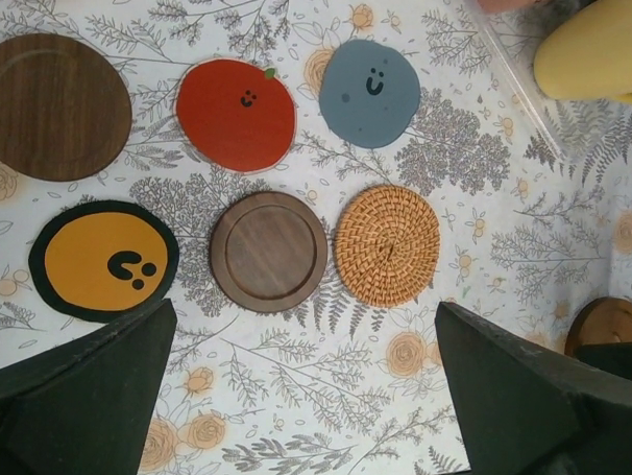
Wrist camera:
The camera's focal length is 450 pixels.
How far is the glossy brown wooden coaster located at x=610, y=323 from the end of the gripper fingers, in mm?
About 446 mm.
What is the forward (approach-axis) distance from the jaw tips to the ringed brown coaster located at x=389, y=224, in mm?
About 172 mm.
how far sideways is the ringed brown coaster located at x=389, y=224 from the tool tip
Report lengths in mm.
Right 67 mm.
